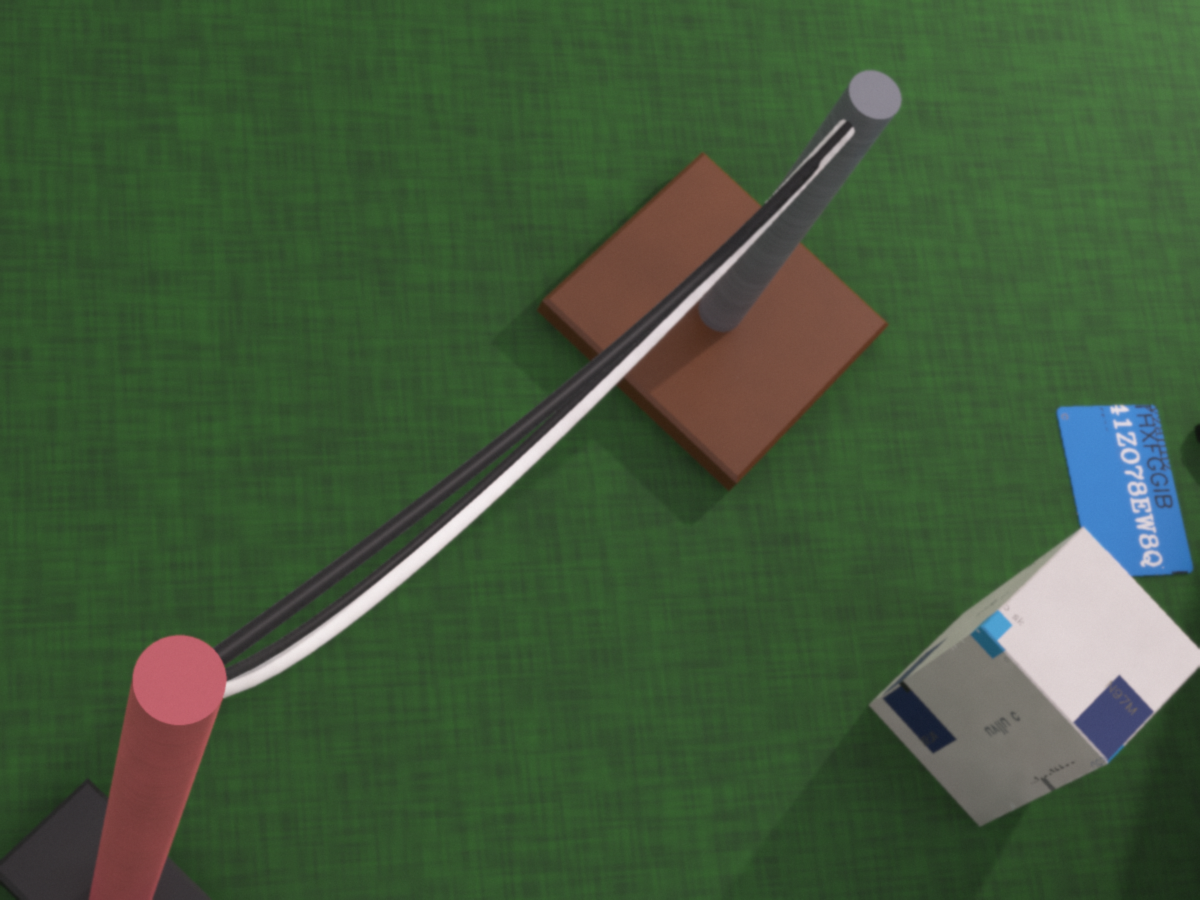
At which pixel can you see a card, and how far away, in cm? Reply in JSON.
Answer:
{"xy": [1125, 486], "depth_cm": 103.3}

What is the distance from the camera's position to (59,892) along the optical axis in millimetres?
832

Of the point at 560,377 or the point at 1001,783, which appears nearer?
the point at 1001,783

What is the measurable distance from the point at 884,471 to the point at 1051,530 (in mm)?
85

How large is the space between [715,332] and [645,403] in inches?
1.91

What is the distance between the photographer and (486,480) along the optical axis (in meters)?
0.754

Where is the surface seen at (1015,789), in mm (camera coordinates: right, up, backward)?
(174, -143, -908)

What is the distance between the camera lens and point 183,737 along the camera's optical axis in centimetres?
54.9

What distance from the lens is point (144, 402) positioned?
3.041ft

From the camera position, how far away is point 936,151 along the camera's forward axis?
3.533 feet

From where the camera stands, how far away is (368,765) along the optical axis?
89.5cm

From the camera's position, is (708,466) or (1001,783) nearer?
(1001,783)

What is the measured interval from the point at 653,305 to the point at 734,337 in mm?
40

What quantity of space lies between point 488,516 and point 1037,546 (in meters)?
0.262

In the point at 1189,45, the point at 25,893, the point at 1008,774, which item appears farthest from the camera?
the point at 1189,45

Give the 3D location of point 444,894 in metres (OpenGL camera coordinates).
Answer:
(-0.064, -0.182, -0.883)

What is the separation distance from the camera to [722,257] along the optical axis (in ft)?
2.656

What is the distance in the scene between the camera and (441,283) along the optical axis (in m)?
0.982
